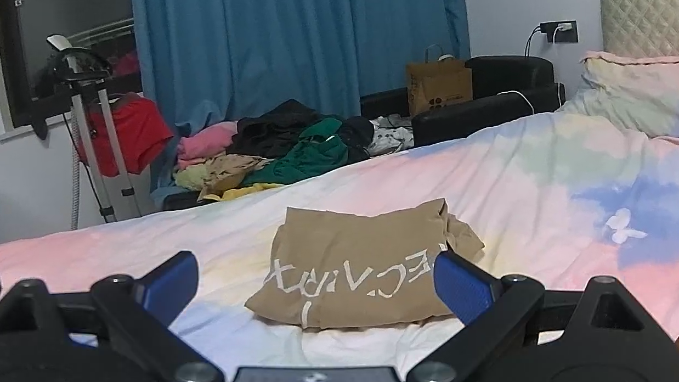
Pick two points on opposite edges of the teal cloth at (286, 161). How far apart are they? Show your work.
Real span: about 36.4 cm
Edge pixels: (241, 182), (340, 138)
Apparent span = sqrt((340 - 241)^2 + (182 - 138)^2) = 108 px
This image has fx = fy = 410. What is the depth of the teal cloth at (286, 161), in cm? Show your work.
Depth = focal length * real span / apparent span = 410 * 36.4 / 108 = 138.2 cm
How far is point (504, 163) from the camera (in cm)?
70.6
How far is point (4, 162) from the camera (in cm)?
150.9
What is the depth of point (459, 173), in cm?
71.5
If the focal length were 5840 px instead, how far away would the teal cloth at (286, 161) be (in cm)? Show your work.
Depth = focal length * real span / apparent span = 5840 * 36.4 / 108 = 1968.3 cm
